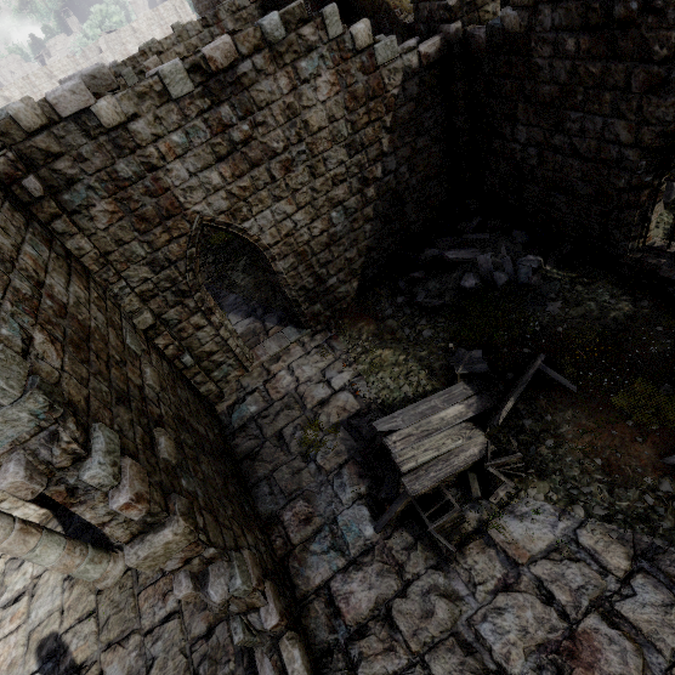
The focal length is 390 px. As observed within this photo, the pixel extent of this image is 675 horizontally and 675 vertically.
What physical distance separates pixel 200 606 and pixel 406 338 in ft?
22.7

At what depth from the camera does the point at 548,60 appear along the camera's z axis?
699 centimetres

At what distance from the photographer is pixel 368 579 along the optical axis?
641 cm

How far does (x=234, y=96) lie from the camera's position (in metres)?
7.33

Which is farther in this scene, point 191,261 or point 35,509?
point 35,509

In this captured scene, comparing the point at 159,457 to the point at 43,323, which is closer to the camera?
the point at 43,323

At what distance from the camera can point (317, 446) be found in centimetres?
839

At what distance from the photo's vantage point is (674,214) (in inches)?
343

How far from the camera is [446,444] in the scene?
684cm

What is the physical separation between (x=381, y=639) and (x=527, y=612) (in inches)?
85.0

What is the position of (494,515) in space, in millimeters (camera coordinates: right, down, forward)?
(2617, 2959, 6374)

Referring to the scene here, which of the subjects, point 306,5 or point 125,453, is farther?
point 306,5

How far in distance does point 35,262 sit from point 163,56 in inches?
485

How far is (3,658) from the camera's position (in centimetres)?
778

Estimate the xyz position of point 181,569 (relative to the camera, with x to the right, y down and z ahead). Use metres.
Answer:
(-2.07, 3.10, 5.16)

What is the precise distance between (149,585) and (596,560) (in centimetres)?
795

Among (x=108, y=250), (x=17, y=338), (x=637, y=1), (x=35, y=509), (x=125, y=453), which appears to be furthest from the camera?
(x=35, y=509)

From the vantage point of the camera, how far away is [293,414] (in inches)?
365

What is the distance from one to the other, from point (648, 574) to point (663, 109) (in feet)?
22.2

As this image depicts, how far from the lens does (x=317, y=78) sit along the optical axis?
7799mm

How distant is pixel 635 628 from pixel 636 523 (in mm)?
1356

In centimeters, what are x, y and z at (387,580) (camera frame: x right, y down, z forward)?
(83, 399, 629)

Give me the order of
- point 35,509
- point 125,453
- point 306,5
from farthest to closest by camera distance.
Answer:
1. point 306,5
2. point 35,509
3. point 125,453
